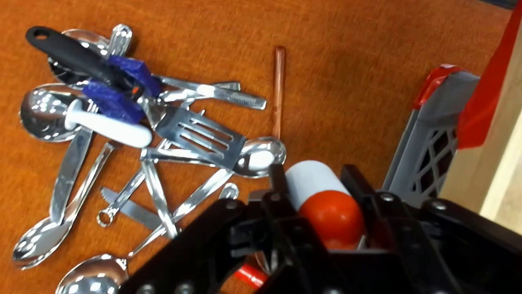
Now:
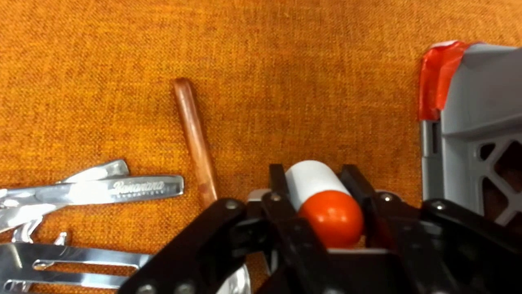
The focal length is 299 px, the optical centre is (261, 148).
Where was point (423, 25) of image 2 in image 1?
[443, 49]
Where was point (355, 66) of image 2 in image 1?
[385, 64]
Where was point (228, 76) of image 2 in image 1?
[307, 51]
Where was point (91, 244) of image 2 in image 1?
[213, 119]
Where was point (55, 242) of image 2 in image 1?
[199, 113]
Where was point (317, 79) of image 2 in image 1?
[358, 66]
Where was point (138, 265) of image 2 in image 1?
[233, 136]
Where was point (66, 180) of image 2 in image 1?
[211, 84]
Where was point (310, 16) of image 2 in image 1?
[369, 25]
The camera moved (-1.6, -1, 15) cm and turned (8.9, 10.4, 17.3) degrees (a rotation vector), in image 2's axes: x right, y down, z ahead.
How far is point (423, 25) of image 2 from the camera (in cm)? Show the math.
In image 1: (443, 49)
Lens distortion: small
Without the rotation = (443, 49) rotated by (-8.9, -10.4, -17.3) degrees = (344, 68)
Disparity in x = 344 − 423 = -79 px
Pixels from centre = 344 − 261 = 83 px
Depth = (focal length × move right − pixels from centre × move ahead) ÷ disparity = (299 × (-1.6) − 83 × 15) ÷ (-79) = (-478.4 − 1245) ÷ (-79) = -1723.4 ÷ (-79) = 21.8 cm
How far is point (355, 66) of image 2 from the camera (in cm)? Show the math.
In image 1: (385, 64)
Lens distortion: small
Without the rotation = (385, 64) rotated by (-8.9, -10.4, -17.3) degrees = (302, 92)
Disparity in x = 302 − 355 = -53 px
Pixels from centre = 302 − 261 = 41 px
Depth = (focal length × move right − pixels from centre × move ahead) ÷ disparity = (299 × (-1.6) − 41 × 15) ÷ (-53) = (-478.4 − 615) ÷ (-53) = -1093.4 ÷ (-53) = 20.6 cm
